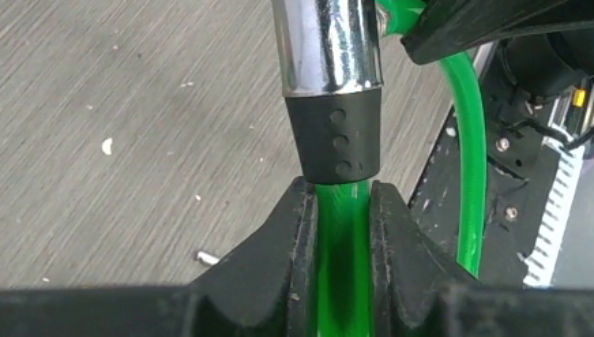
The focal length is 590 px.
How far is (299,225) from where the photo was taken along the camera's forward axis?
10.9cm

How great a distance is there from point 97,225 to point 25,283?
0.046m

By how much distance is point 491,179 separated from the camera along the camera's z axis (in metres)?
0.450

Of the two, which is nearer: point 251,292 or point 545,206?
point 251,292

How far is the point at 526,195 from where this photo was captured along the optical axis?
45.7 centimetres

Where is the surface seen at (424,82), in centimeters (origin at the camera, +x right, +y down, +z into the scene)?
(10.3, -6.9, 46.1)

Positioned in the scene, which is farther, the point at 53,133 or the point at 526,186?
the point at 526,186

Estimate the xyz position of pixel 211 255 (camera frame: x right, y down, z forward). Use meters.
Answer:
(-0.051, 0.052, 0.370)

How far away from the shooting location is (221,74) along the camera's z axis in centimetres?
40.8

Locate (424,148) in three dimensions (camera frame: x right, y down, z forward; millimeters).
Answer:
(98, -16, 443)

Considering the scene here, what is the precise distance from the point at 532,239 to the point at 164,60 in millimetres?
303

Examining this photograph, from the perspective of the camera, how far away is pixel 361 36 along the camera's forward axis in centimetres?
11.6

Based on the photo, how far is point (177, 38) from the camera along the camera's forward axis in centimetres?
40.5

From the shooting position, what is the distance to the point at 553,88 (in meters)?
0.458

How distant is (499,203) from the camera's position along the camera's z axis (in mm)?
447

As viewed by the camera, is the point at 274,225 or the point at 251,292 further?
the point at 274,225

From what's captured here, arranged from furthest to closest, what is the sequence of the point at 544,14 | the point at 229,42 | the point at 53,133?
1. the point at 229,42
2. the point at 53,133
3. the point at 544,14

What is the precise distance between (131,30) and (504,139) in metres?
0.290

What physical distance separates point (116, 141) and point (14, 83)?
6.8 cm

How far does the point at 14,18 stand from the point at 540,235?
40.1cm

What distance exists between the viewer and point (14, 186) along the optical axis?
1.144ft

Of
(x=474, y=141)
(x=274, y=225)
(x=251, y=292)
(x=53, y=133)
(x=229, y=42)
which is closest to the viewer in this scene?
(x=251, y=292)

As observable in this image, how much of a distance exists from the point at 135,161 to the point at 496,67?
29.6 centimetres
